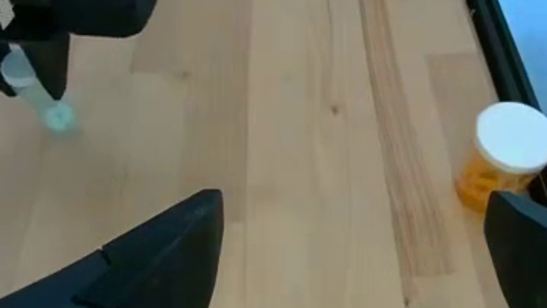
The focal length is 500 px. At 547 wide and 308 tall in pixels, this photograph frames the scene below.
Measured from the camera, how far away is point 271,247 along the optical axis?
31.3 cm

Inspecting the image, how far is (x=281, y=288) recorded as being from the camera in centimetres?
30.0

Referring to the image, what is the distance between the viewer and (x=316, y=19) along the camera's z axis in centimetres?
41.9

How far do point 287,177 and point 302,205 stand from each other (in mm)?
23

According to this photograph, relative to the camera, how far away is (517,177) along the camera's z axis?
26.8 cm

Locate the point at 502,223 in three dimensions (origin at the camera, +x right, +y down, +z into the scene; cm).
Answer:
(4.5, 1.4, 9.5)

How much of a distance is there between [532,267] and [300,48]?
0.34 metres

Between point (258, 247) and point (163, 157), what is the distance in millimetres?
96

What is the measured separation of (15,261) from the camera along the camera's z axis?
0.32 meters

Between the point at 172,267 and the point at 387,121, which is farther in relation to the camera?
the point at 387,121

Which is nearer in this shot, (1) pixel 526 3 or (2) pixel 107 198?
(2) pixel 107 198

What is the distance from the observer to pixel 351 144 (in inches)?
13.81

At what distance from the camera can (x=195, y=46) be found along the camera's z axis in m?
0.41

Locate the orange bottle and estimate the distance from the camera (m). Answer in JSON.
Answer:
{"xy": [506, 162], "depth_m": 0.261}

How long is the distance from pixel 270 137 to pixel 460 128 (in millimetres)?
140

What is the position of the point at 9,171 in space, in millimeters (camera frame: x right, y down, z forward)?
(-182, 12, 355)

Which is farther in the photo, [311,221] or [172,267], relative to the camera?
[311,221]

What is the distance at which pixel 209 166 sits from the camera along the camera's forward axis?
0.35m
